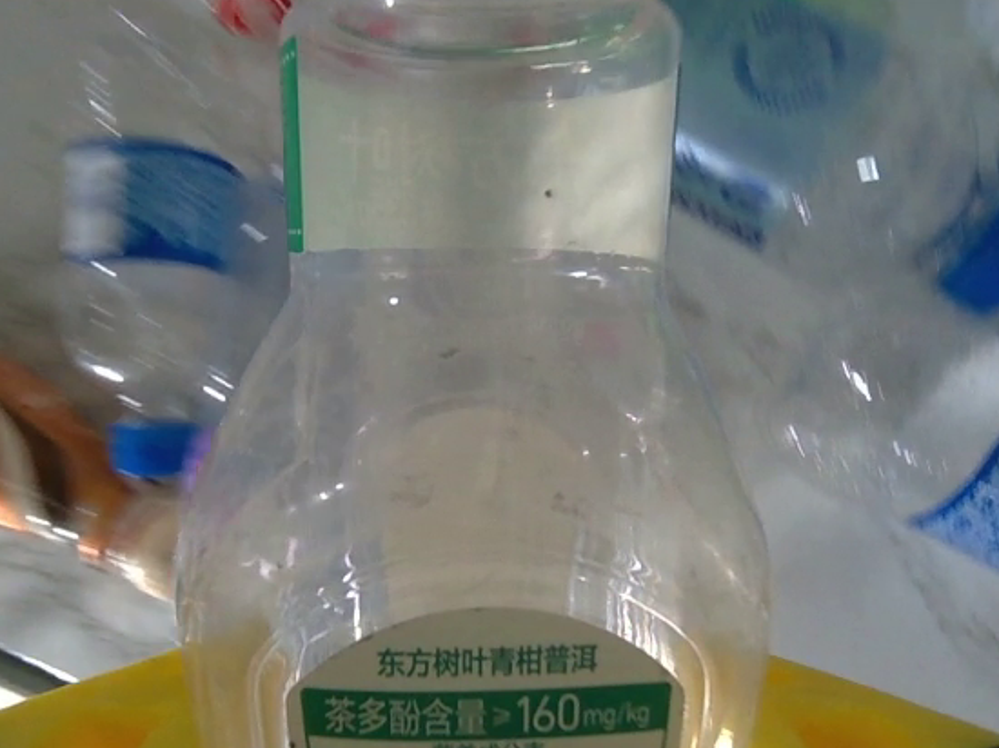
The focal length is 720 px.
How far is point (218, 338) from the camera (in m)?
0.26
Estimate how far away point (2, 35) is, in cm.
32.0
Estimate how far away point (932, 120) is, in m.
0.19
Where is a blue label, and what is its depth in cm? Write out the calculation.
Position in the image: (142, 198)
Edges: (148, 260), (157, 142)
Size in the image = √((157 - 148)² + (260 - 142)²) = 118 px
Real size ≈ 3.9 cm
Depth = focal length × real size / size in the image = 720 × 3.9 / 118 = 23.8 cm
